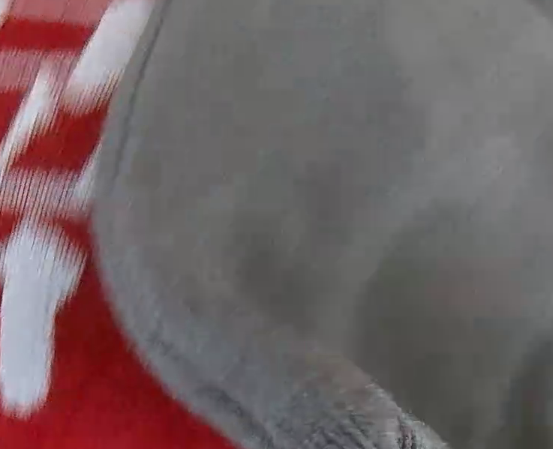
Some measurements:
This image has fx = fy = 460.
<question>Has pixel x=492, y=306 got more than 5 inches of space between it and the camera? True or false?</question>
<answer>True</answer>
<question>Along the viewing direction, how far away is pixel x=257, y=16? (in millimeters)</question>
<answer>Somewhere near 163 millimeters.</answer>
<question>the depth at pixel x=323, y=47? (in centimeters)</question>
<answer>Close to 16.6 centimeters.</answer>
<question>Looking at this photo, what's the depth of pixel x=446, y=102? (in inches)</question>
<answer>Its depth is about 7.2 inches.</answer>
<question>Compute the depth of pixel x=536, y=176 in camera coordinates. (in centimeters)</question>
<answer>It's roughly 19.7 centimeters from the lens.</answer>
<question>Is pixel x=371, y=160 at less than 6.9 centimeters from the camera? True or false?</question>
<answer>False</answer>
